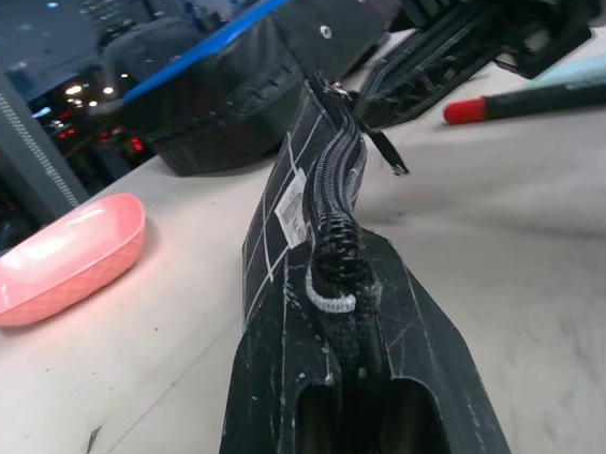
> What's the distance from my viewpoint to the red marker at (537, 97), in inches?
12.4 in
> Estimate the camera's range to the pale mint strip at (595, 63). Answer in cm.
33.3 cm
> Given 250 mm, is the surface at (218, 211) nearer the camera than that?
no
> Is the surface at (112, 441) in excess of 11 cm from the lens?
yes
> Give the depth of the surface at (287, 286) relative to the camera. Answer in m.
0.070 m
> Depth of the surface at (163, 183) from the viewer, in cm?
54.4 cm
